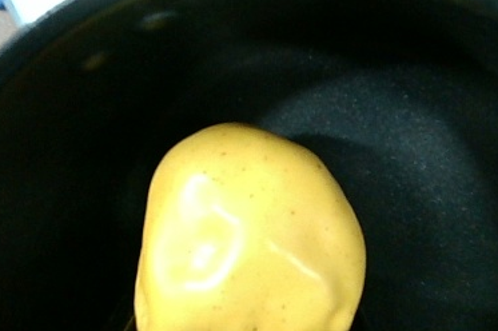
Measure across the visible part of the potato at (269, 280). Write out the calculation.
Actual size ≈ 5.6 cm
Endpoints: (139, 262), (361, 294)
Size in the image = √((361 - 139)² + (294 - 262)²) = 224 px
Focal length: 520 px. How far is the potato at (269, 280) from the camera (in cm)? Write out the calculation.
Distance from the camera = focal length × actual size / size in the image = 520 × 5.6 / 224 = 13.0 cm
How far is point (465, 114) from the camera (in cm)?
15.2
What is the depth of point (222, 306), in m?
0.123
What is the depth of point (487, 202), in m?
0.154
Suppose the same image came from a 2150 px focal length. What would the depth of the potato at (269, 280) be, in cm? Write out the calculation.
Distance from the camera = focal length × actual size / size in the image = 2150 × 5.6 / 224 = 53.8 cm
